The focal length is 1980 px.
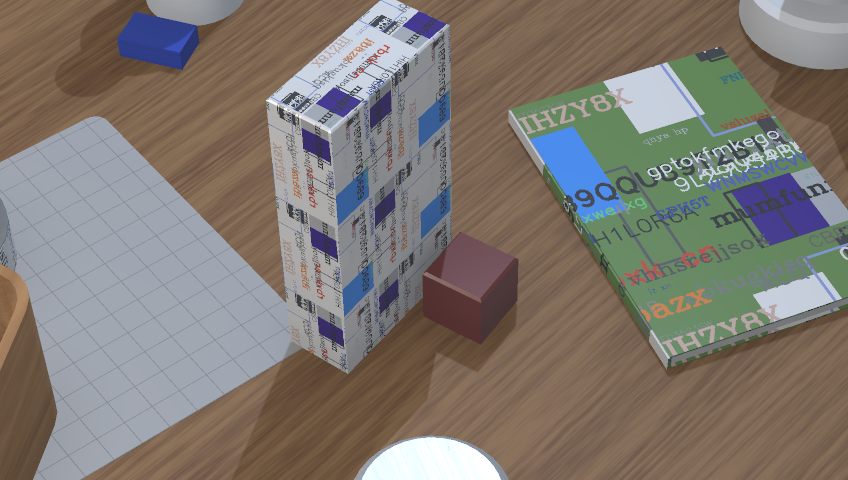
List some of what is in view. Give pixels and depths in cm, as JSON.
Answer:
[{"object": "box", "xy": [363, 179], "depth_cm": 90.5}, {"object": "cube", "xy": [470, 287], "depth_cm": 97.6}]

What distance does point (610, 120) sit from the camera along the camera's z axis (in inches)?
42.97

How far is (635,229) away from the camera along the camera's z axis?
3.396 ft

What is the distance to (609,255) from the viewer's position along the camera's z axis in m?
1.023

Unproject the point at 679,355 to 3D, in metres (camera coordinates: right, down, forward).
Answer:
(0.127, 0.057, 0.982)

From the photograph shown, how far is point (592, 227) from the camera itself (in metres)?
1.037

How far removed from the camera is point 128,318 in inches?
39.81

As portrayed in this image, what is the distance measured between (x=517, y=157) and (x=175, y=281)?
0.661ft

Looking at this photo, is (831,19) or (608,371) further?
(831,19)

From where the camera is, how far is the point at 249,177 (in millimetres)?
1079

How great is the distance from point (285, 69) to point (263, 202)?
4.19 inches

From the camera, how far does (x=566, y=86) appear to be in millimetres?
1125

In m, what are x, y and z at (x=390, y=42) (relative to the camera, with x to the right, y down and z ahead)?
(-0.015, -0.090, 0.900)

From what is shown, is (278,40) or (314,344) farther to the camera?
(278,40)

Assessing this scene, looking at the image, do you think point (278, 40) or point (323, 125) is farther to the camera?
point (278, 40)

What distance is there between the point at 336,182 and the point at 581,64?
0.964ft

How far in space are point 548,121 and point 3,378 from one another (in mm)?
354

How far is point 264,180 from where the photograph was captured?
1078mm
